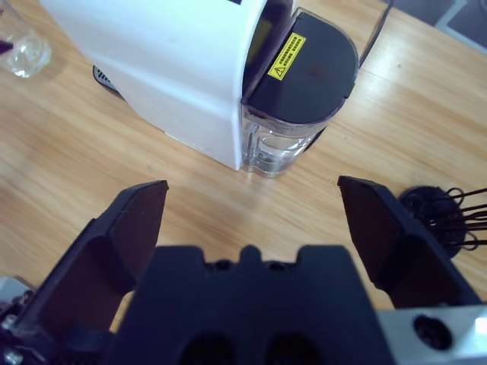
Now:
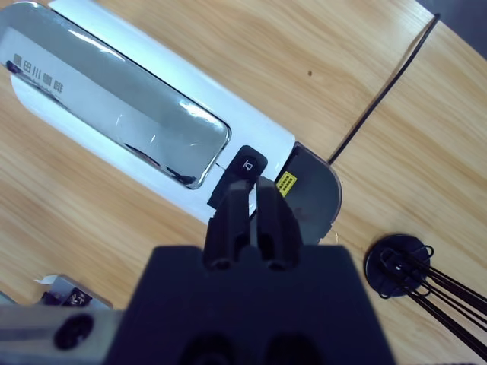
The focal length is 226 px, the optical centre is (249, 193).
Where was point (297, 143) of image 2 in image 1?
[300, 8]
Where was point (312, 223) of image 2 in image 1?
[332, 82]
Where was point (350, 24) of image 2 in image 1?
[320, 15]
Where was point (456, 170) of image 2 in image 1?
[453, 120]
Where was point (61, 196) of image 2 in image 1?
[34, 177]
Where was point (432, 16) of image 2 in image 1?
[386, 6]
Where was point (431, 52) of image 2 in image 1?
[393, 30]
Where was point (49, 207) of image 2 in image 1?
[17, 192]
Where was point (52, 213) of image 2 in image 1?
[19, 198]
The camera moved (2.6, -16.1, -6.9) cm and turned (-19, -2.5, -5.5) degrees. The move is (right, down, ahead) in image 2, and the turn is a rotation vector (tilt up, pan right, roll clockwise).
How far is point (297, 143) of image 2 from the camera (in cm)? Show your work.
Same point in image 1: (300, 8)
Lens distortion: small
Corrected for the turn = (300, 8) rotated by (19, 2.5, 5.5) degrees = (368, -168)
Parallax in y = -168 - 143 = -311 px
Pixels from centre = -168 - 193 = -361 px
Depth = (focal length × move down - pixels from centre × move ahead) / parallax = (226 × (-16.1) - (-361) × (-6.9)) / (-311) = (-3638.6 - 2490.9) / (-311) = -6129.5 / (-311) = 19.7 cm
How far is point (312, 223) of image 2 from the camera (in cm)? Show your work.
Same point in image 1: (332, 82)
Lens distortion: small
Corrected for the turn = (332, 82) rotated by (19, 2.5, 5.5) degrees = (385, -25)
Parallax in y = -25 - 223 = -248 px
Pixels from centre = -25 - 193 = -218 px
Depth = (focal length × move down - pixels from centre × move ahead) / parallax = (226 × (-16.1) - (-218) × (-6.9)) / (-248) = (-3638.6 - 1504.2) / (-248) = -5142.8 / (-248) = 20.7 cm
